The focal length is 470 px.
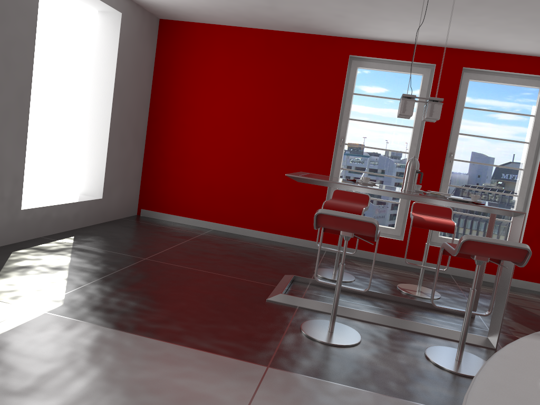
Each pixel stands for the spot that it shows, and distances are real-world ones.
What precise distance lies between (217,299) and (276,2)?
299cm

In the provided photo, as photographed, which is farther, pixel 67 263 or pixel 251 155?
pixel 251 155

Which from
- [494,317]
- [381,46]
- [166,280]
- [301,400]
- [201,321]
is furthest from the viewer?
[381,46]

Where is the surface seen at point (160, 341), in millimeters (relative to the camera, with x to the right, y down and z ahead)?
(-627, 796, 2680)

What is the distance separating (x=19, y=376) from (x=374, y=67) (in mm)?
4919

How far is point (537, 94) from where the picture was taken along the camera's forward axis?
533 centimetres

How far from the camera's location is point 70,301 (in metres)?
3.06

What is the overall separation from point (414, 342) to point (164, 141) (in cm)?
420

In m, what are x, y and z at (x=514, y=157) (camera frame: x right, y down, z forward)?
(2.85, -0.52, 5.44)

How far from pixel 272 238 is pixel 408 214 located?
1709 millimetres

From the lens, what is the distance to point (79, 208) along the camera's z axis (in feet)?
16.6

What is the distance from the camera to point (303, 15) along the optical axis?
4959 millimetres

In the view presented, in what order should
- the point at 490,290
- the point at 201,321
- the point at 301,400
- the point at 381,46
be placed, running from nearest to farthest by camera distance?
the point at 301,400 → the point at 201,321 → the point at 490,290 → the point at 381,46

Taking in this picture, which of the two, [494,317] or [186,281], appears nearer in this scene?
[494,317]

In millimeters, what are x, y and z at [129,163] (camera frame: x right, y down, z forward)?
(-1784, -494, 5957)

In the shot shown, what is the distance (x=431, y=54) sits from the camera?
5.41 m

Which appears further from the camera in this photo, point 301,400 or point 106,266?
point 106,266

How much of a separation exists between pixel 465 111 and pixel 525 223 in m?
1.47

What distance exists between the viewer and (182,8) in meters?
5.39

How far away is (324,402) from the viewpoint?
229 cm

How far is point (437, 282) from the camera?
5.07 metres

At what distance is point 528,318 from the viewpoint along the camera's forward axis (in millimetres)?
4246

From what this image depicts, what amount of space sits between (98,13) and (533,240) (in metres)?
5.58
